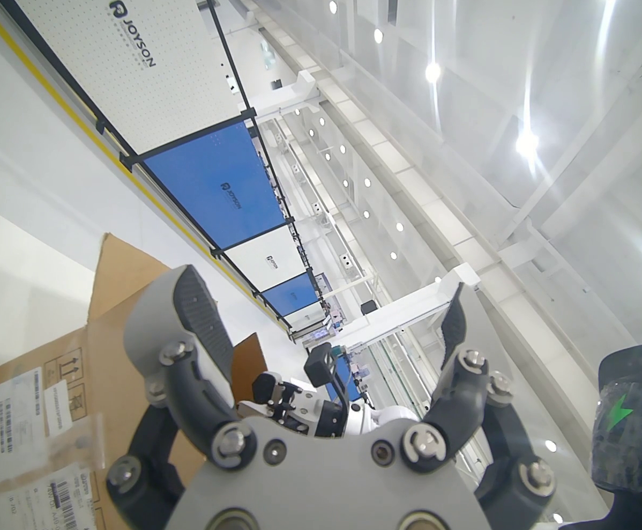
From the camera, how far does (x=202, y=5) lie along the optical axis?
5.306 ft

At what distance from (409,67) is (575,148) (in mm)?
3677

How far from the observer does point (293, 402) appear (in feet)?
1.231

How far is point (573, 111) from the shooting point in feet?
10.426

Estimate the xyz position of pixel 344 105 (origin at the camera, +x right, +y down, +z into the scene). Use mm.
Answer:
(665, -4493, 7225)

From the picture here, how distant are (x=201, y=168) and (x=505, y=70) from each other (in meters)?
4.741

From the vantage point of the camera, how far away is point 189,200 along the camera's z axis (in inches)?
105.71

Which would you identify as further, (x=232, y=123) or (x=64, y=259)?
(x=232, y=123)

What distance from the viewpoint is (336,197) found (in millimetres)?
8391

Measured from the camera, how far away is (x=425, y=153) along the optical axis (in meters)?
5.929

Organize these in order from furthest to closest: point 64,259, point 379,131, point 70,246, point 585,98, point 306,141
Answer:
point 306,141 → point 379,131 → point 585,98 → point 70,246 → point 64,259

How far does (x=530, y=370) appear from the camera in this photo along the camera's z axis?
4.799 metres

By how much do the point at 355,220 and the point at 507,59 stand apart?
5.249 meters

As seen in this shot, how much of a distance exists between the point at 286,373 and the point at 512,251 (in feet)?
16.119

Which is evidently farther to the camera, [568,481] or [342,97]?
[342,97]

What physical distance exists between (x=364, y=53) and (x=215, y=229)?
618.8 cm

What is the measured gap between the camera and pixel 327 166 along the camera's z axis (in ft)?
28.385

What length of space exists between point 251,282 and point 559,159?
5101mm

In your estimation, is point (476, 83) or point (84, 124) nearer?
point (84, 124)

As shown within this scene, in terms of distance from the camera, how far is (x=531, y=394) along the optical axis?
4768 mm

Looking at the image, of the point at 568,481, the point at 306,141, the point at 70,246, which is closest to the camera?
the point at 70,246

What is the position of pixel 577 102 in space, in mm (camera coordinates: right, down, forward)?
(3483, -2224, 3073)

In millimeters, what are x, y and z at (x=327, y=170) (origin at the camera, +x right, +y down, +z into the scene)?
(212, -3166, 8620)
